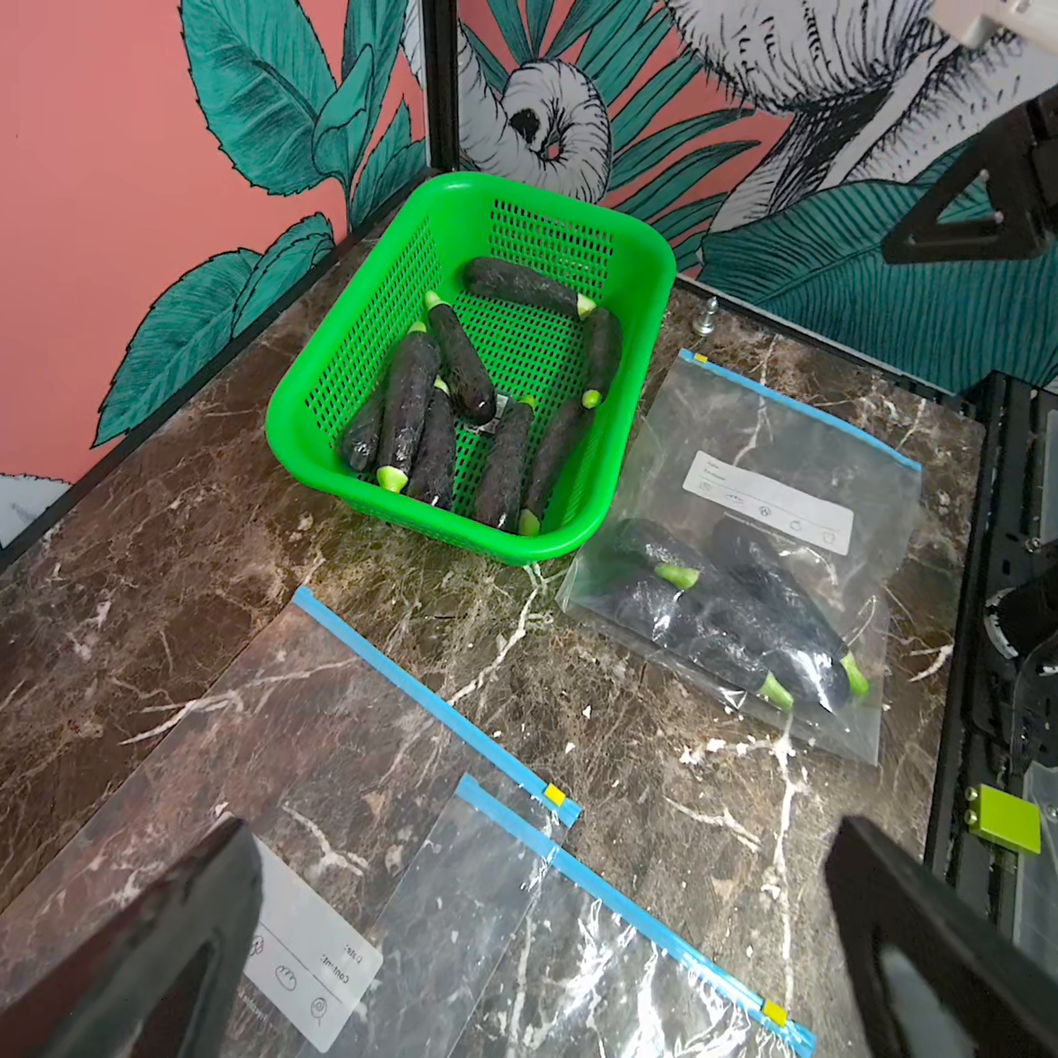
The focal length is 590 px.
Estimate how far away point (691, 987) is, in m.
0.373
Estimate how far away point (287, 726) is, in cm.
42.6
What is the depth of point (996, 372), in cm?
66.4
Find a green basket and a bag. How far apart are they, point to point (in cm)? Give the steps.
Green basket: at (470, 214), depth ≈ 62.3 cm
Bag: at (746, 548), depth ≈ 49.1 cm
Offset across the image ≈ 40.3 cm
Depth offset = 62.3 − 49.1 = 13.2 cm
Straight-line distance = √(offset across the image² + depth offset²) = √(40.3² + 13.2²) = 42.4 cm
